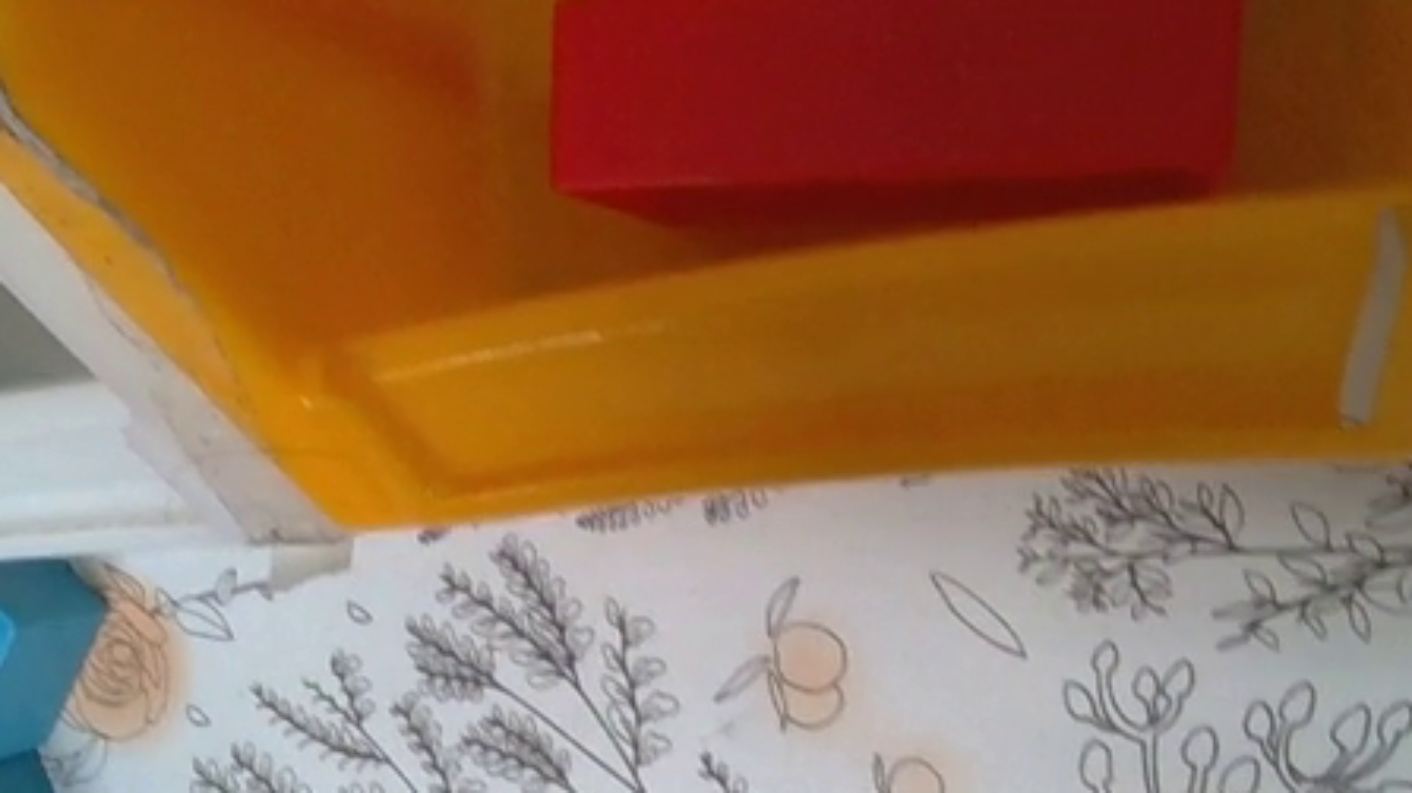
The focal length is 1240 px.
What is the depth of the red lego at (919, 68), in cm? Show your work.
Real size ~ 6.2 cm
Edges: (554, 103), (1239, 39)
Size in pixels = sqrt((1239 - 554)**2 + (103 - 39)**2) = 688 px
Distance from the camera = focal length * real size / size in pixels = 1240 * 6.2 / 688 = 11.2 cm
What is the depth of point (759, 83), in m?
0.116
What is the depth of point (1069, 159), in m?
0.106
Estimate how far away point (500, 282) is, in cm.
15.9
